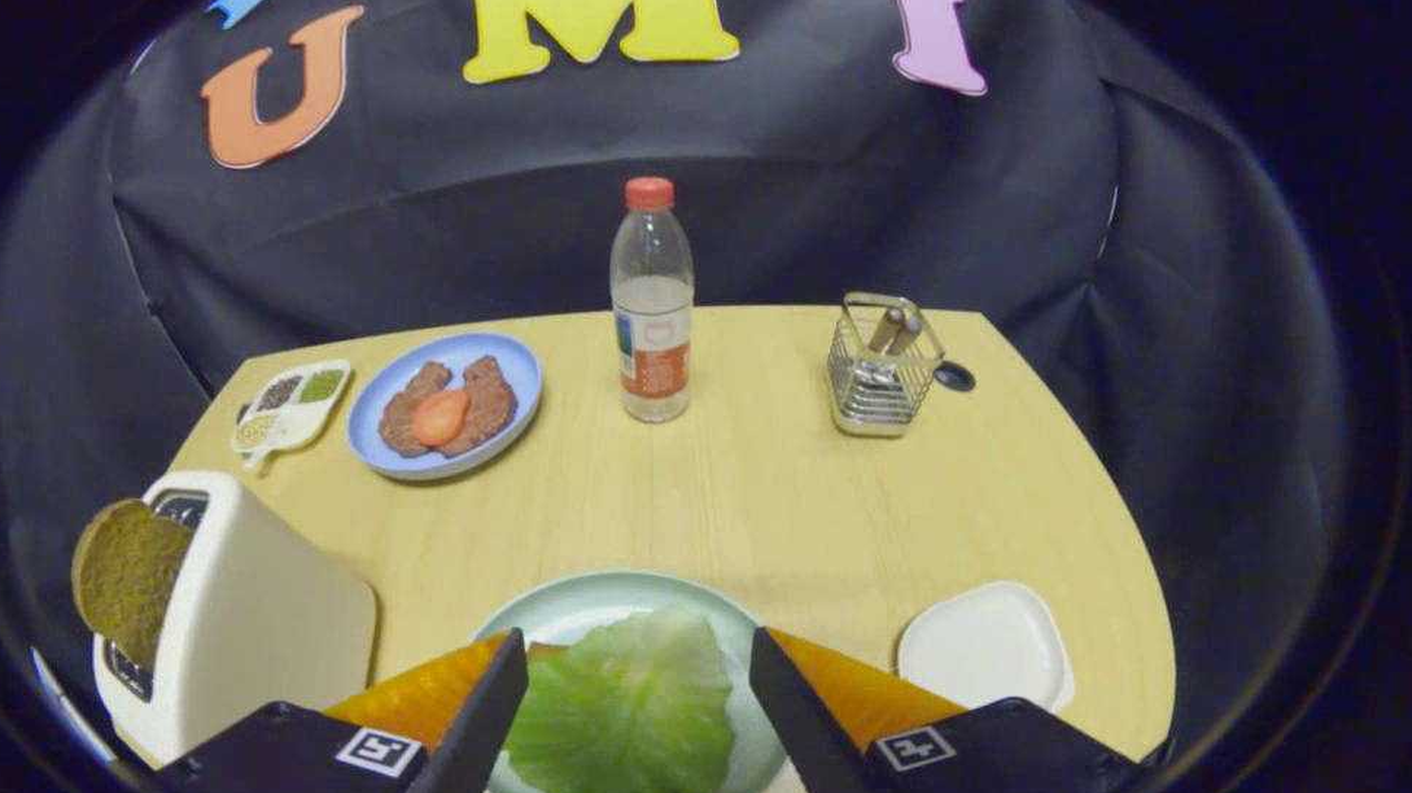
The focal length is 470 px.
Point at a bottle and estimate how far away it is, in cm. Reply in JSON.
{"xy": [652, 264], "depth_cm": 30.8}
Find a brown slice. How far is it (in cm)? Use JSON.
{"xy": [432, 378], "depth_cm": 46.5}
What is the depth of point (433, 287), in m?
0.641
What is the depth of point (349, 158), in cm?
45.1
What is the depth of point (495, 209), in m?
0.563
